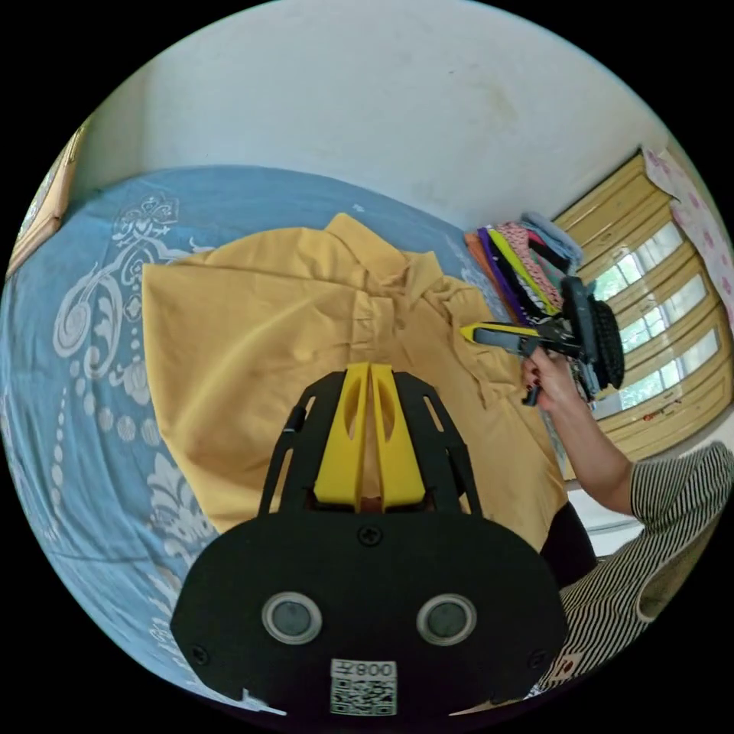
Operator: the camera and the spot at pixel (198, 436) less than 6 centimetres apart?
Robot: Nope
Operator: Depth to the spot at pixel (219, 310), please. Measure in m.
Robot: About 0.154 metres
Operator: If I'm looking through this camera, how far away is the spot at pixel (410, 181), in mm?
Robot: About 463 millimetres
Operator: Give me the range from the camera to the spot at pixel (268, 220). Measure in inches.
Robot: About 9.0 inches
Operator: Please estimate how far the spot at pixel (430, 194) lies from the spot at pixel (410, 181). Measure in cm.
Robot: About 10.9 centimetres
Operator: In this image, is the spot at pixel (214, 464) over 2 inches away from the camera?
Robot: Yep
